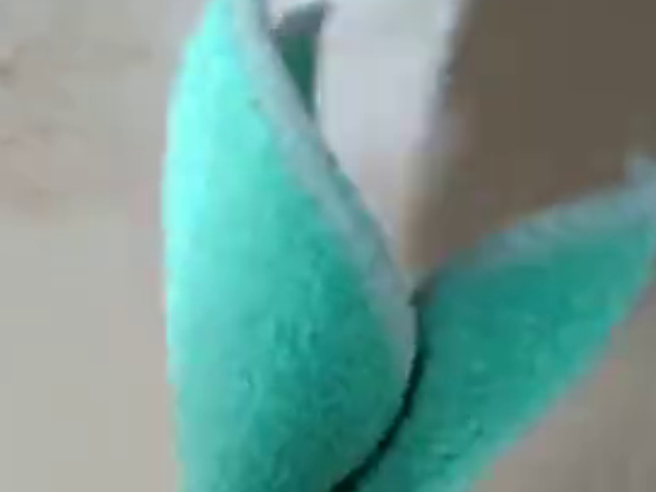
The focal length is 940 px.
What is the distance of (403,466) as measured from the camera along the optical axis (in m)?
0.13

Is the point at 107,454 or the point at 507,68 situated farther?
the point at 107,454

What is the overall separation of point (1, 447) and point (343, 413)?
365mm

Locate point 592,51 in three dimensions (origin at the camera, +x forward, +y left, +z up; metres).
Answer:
(0.287, -0.080, 0.059)

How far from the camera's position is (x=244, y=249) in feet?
0.43

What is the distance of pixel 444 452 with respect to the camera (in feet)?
0.43

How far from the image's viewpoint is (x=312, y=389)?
0.12 metres

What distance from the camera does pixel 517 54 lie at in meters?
0.29

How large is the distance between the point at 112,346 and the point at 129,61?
0.413 feet

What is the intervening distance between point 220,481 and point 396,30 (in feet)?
0.69

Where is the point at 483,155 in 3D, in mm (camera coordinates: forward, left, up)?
(311, -51, 30)

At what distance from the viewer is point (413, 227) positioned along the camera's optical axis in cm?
33.0

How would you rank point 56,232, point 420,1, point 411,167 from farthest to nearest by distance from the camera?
point 56,232
point 411,167
point 420,1

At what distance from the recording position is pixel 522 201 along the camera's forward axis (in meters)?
0.31

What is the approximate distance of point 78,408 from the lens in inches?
16.42

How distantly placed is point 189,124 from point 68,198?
9.30 inches

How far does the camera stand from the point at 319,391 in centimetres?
12.3

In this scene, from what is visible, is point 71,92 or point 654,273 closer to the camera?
point 654,273

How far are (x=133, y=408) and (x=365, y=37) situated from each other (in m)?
0.20

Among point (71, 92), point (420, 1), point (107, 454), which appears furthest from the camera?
point (107, 454)

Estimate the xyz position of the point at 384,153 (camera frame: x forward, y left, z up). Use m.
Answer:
(0.321, -0.019, 0.031)

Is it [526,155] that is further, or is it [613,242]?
[526,155]

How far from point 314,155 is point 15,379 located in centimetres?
32.6
